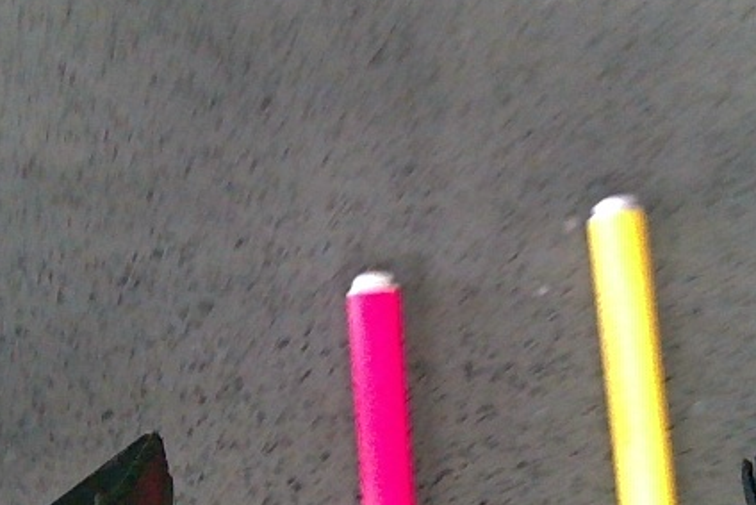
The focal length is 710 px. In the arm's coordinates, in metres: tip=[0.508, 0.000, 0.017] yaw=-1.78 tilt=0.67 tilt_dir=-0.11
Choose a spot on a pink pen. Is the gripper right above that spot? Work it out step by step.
Pink pen: at (375, 295)
Where the gripper would land: (440, 426)
Offset right in the image: about -0.019 m
Offset up in the image: about 0.039 m
Image right, in the arm's axes = (cos(yaw), sin(yaw)) = (cos(-1.78), sin(-1.78)) = (-0.208, -0.978)
Image up, in the arm's axes = (-sin(yaw), cos(yaw)) = (0.978, -0.208)
Move = offset right * image right + offset up * image up = -0.019 * (-0.208, -0.978) + 0.039 * (0.978, -0.208) = (0.042, 0.010) m
New position = tip + move = (0.508, 0.000) + (0.042, 0.010) = (0.550, 0.010) m
Distance to move = sqrt(0.042^2 + 0.010^2) = 0.043 m
Lined up (within 0.02 m)? 0.043 >= 0.02, so no
